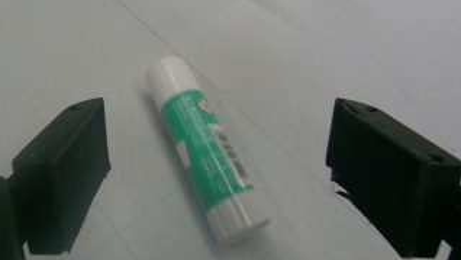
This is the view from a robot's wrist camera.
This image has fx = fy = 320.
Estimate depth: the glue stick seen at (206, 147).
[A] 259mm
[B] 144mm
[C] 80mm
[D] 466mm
B
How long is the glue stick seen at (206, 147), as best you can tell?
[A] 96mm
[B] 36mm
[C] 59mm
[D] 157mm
A
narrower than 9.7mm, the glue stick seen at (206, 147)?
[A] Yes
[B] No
B
